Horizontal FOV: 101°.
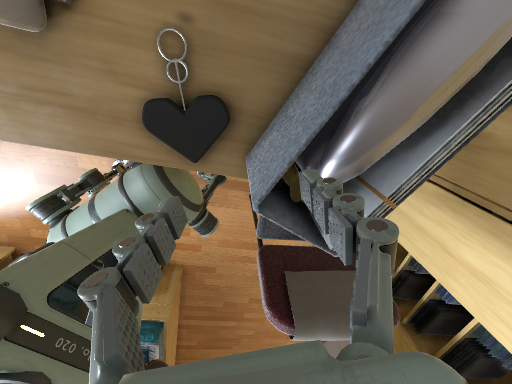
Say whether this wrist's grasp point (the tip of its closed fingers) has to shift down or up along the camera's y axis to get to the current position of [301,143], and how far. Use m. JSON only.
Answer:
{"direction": "up", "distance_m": 0.051}

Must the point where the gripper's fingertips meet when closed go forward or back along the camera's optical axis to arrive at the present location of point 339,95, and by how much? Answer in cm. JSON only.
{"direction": "forward", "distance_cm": 2.1}

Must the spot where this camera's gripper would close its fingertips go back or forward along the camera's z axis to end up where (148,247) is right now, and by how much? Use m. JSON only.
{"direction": "back", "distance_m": 0.042}

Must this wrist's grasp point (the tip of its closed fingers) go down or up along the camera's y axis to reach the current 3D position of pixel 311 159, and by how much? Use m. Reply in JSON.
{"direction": "up", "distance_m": 0.039}

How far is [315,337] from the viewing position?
0.567 metres

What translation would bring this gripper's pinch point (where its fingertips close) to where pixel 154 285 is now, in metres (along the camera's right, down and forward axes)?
(-0.040, 0.038, -0.044)

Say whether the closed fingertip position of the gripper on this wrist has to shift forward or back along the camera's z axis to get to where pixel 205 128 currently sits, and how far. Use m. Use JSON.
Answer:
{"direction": "forward", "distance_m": 0.145}

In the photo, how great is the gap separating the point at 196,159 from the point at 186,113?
0.211 feet

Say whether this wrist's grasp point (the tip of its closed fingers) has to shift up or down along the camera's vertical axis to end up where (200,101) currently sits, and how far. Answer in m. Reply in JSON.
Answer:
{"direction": "up", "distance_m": 0.127}

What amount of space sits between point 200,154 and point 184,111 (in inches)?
2.39

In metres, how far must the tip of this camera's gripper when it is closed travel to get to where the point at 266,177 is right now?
0.072

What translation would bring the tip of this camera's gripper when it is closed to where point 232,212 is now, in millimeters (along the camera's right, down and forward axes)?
(-141, 123, 1223)

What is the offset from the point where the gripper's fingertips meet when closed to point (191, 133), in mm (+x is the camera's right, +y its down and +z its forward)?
(-79, -90, 147)

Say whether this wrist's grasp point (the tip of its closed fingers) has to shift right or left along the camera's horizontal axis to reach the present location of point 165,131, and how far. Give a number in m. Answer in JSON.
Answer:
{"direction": "left", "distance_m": 0.114}

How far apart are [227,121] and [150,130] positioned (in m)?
0.105

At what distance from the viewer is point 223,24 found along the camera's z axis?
0.834 ft

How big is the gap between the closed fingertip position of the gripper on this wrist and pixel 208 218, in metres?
0.679

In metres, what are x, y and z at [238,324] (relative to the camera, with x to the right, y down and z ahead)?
(-0.159, 1.207, 1.940)

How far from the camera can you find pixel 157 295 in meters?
1.307

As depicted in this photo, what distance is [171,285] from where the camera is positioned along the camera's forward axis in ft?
4.545
